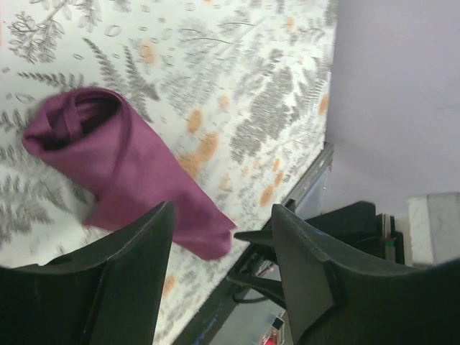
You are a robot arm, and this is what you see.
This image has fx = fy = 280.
does the tool need to go right to center on the purple napkin at (87, 132)
Answer yes or no. Answer: No.
After a 100 mm push forward along its pointing axis, is the end effector still shy of the purple napkin at (87, 132)? Answer yes or no. Answer: No.
